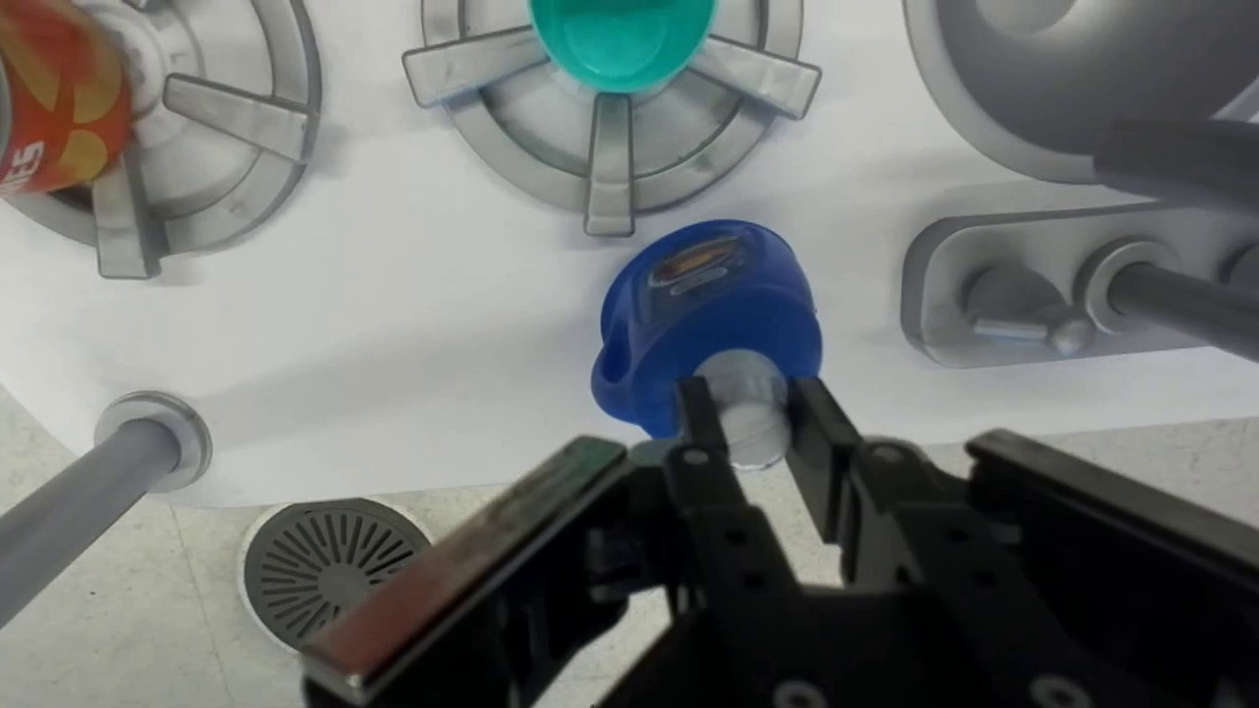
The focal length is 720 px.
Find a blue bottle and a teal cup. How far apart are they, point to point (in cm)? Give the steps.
Blue bottle: at (710, 318), depth ≈ 19.0 cm
Teal cup: at (623, 42), depth ≈ 20.5 cm
Gap in the image plane ≈ 8.2 cm
Depth gap = 20.5 - 19.0 = 1.5 cm
Straight-line distance = sqrt(gap in the image plane^2 + depth gap^2) = sqrt(8.2^2 + 1.5^2) = 8.3 cm
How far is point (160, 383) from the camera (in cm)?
29.2
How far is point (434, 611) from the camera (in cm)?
8.9
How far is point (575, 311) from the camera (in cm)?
28.8
